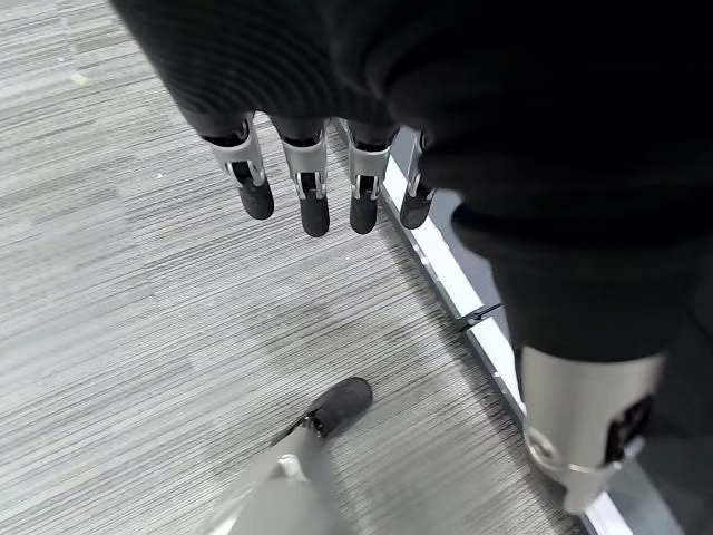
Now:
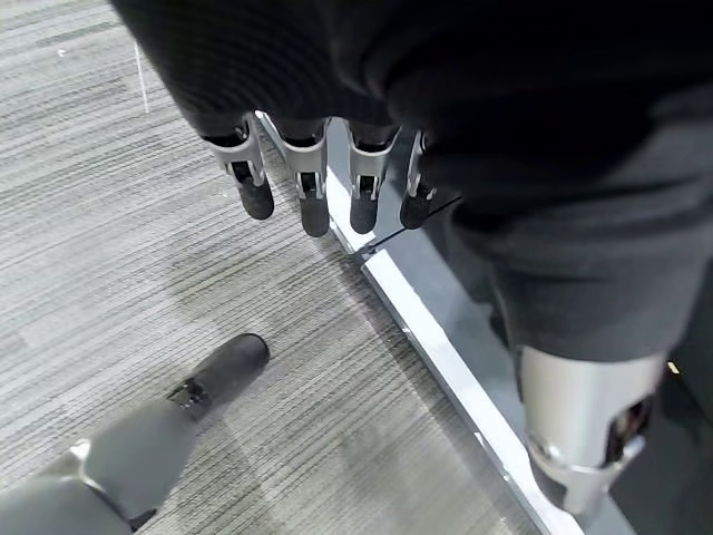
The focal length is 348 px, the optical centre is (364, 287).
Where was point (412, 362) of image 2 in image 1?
[507, 425]
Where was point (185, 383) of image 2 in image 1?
[307, 415]
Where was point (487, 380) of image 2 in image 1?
hidden
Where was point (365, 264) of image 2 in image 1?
[471, 329]
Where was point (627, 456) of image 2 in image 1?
on the gripper
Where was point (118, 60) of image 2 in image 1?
[277, 150]
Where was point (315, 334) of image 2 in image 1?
[414, 385]
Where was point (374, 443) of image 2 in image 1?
[466, 500]
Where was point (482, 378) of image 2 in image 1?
hidden
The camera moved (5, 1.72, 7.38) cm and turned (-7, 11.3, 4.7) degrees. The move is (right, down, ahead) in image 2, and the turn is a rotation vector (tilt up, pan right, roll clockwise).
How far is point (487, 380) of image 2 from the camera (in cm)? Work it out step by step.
In image 1: hidden, so can't triangulate
Depth ≈ 44.3 cm
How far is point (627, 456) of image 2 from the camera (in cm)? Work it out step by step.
In image 1: it moves with the camera, so can't triangulate
Depth ≈ 6.9 cm
